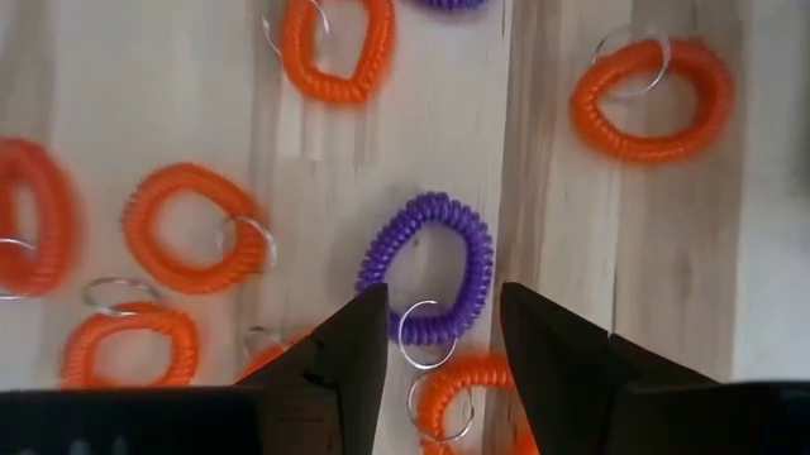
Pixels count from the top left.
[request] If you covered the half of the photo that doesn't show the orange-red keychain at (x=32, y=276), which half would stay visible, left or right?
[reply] Left.
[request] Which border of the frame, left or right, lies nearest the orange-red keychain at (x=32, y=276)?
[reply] Left.
